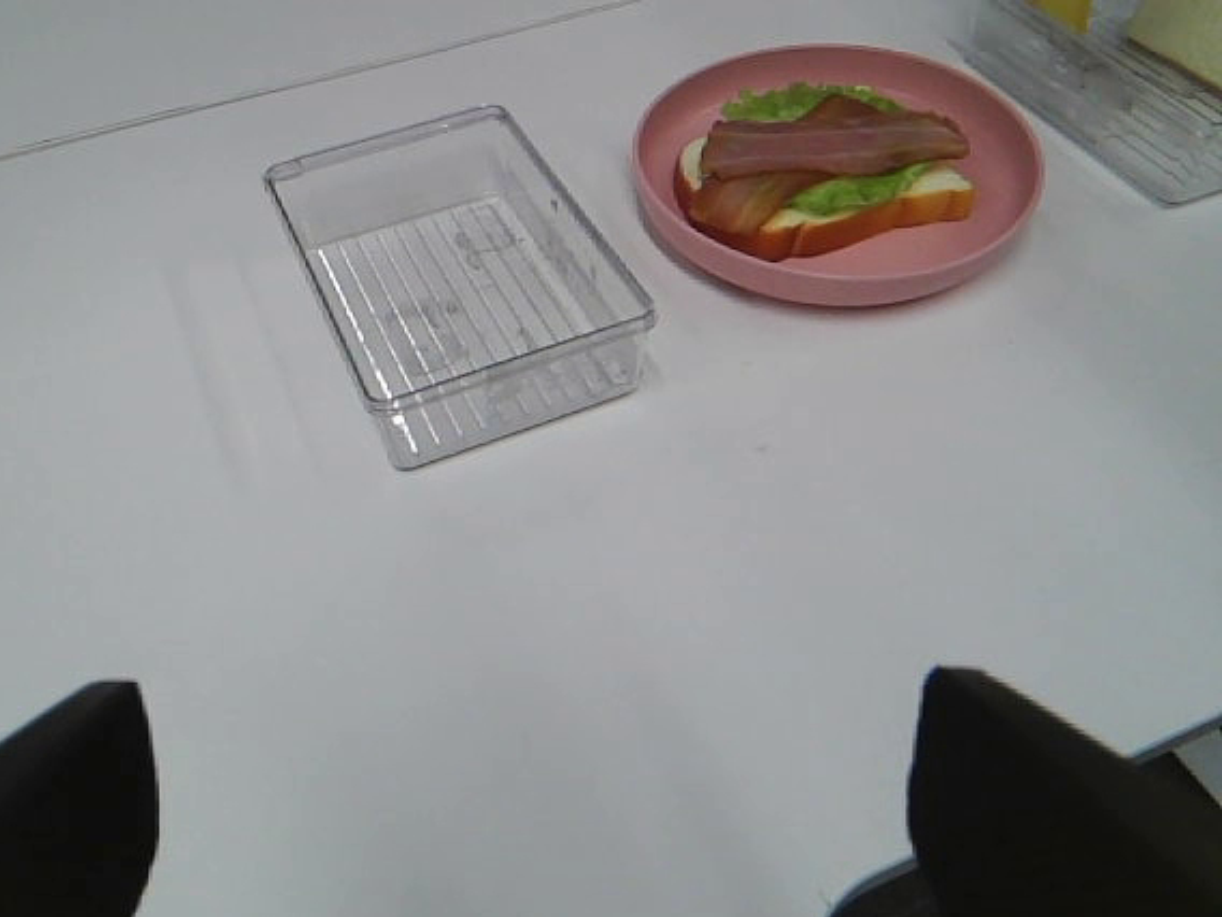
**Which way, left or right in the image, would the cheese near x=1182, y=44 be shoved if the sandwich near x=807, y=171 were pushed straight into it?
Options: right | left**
right

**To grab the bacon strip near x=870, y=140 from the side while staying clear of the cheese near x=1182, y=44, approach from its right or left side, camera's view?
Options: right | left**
left

